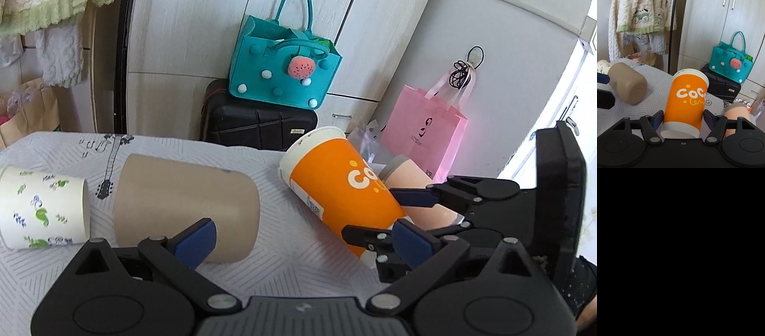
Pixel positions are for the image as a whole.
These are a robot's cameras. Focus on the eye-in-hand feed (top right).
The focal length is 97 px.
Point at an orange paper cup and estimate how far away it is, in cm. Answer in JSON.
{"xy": [687, 101], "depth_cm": 13.6}
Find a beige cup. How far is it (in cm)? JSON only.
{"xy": [629, 82], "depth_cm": 17.7}
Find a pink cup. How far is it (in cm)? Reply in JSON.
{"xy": [737, 113], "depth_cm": 16.9}
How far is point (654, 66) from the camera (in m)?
1.073
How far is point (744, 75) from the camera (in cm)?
57.0
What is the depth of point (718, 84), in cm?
67.5
